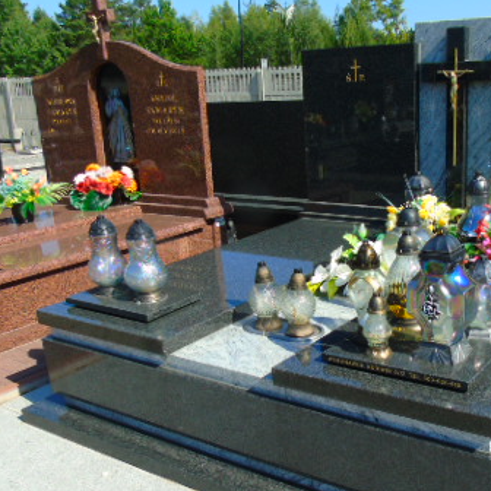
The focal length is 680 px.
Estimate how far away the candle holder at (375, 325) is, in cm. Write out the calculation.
Edges: (373, 293), (388, 356)
Real span ≈ 19.8 cm
Span in pixels = √((388 - 373)² + (356 - 293)²) = 65 px
Distance = focal length · real span / span in pixels = 680 · 19.8 / 65 = 207.1 cm
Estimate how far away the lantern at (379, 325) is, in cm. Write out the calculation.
Edges: (377, 291), (377, 358)
Real span ≈ 20.2 cm
Span in pixels = 358 - 291 = 67 px
Distance = focal length · real span / span in pixels = 680 · 20.2 / 67 = 205.0 cm
